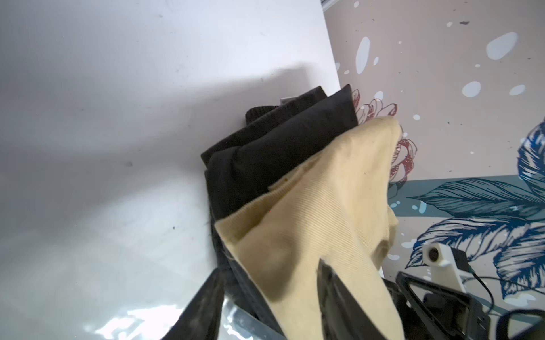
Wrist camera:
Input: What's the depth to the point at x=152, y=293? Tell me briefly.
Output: 13.1 centimeters from the camera.
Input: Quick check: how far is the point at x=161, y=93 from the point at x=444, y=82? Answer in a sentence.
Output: That's roughly 45.6 centimeters.
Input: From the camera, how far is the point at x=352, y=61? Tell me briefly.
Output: Approximately 43.2 centimeters.
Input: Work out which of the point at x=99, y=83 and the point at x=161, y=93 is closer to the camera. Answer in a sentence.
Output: I'd say the point at x=99, y=83.
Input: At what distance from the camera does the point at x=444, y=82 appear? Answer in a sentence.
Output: The camera is 34.7 centimeters from the point at x=444, y=82.
